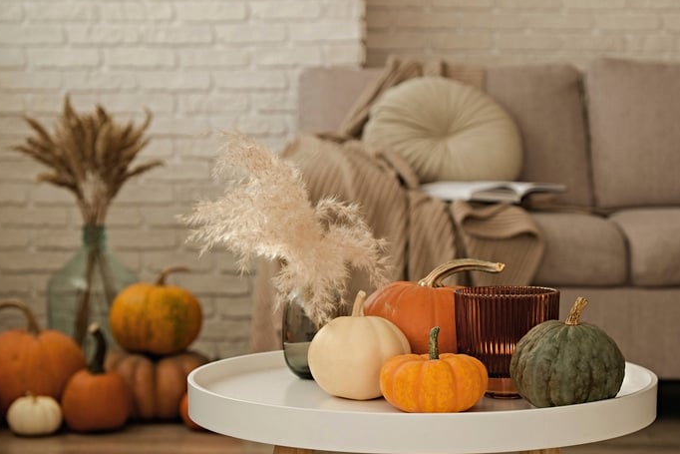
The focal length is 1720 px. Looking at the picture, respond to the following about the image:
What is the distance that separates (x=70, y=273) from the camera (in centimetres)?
504

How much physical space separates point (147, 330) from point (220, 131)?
281 centimetres

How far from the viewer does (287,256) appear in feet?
6.69

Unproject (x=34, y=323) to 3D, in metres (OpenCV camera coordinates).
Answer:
(-0.85, 0.27, 4.76)

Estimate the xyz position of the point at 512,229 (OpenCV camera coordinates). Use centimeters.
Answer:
(44, 1, 436)

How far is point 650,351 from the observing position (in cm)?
439

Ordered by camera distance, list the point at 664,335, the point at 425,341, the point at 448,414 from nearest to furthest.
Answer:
the point at 448,414
the point at 425,341
the point at 664,335

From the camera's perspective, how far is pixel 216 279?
5.99 metres

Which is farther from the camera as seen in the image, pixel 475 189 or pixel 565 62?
pixel 565 62

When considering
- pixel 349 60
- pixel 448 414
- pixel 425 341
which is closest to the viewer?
pixel 448 414

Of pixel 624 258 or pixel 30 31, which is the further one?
pixel 30 31

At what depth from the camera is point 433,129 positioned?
531 centimetres

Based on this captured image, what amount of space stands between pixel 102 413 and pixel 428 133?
57.0 inches

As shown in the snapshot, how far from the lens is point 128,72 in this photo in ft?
19.7

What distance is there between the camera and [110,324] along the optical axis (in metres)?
4.88

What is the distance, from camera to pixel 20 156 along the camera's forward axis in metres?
6.02

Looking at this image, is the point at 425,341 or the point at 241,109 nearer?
the point at 425,341

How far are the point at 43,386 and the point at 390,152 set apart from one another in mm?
1157

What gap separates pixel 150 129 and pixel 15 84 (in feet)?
1.63

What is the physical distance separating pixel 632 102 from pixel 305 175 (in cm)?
157

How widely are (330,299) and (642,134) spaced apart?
11.5ft

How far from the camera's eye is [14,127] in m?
6.01

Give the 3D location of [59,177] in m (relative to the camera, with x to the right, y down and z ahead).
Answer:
(-0.82, -0.15, 5.02)
